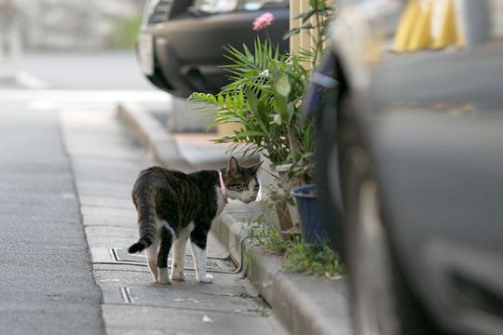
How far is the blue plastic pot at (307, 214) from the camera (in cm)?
906.0
